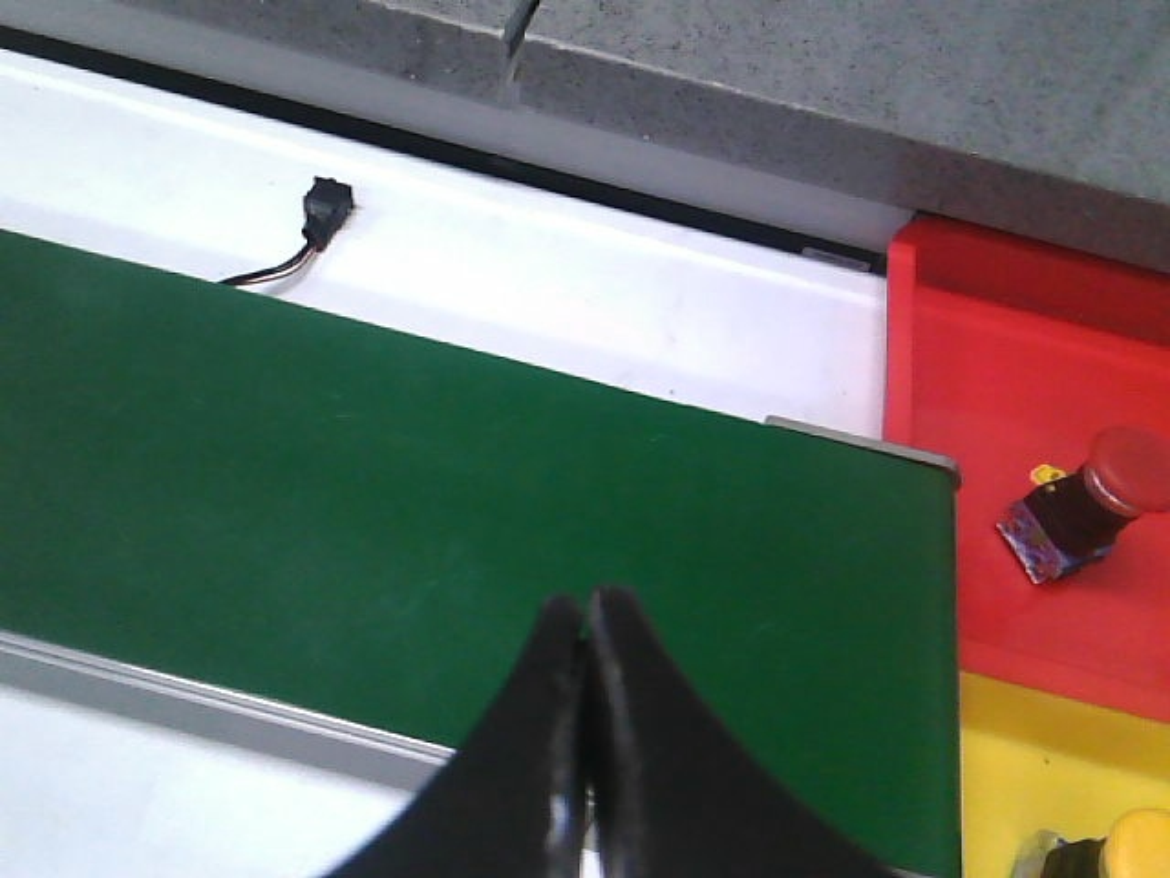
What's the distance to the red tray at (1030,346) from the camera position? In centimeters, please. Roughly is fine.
About 49 cm from the camera.
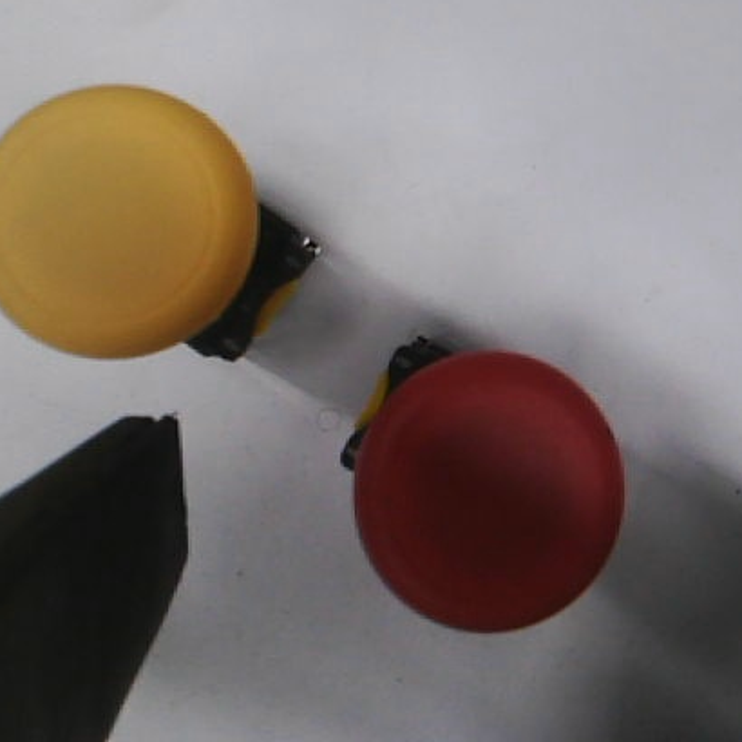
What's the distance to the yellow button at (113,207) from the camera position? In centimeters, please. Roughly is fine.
About 12 cm from the camera.
